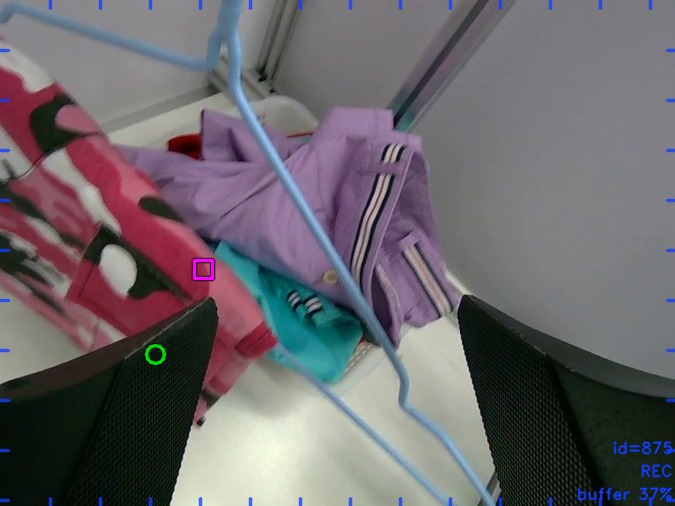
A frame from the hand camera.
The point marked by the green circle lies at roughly 10 cm from the camera.
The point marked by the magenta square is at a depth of 22 cm.
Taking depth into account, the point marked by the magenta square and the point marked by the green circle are 13 cm apart.
